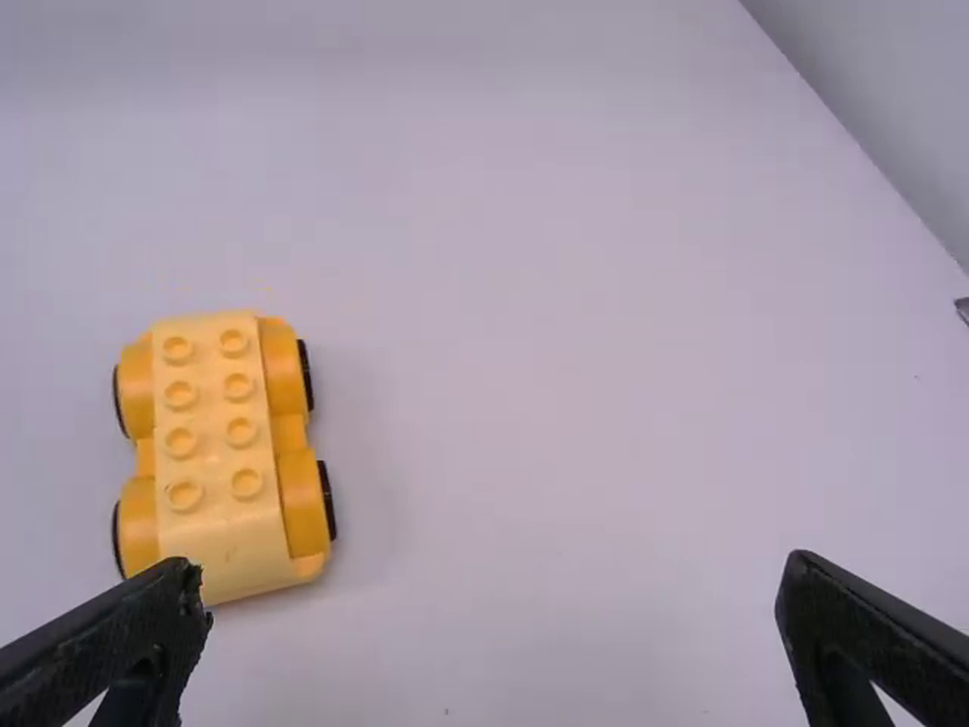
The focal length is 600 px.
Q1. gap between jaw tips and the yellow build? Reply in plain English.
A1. About 9.9 cm from the yellow build.

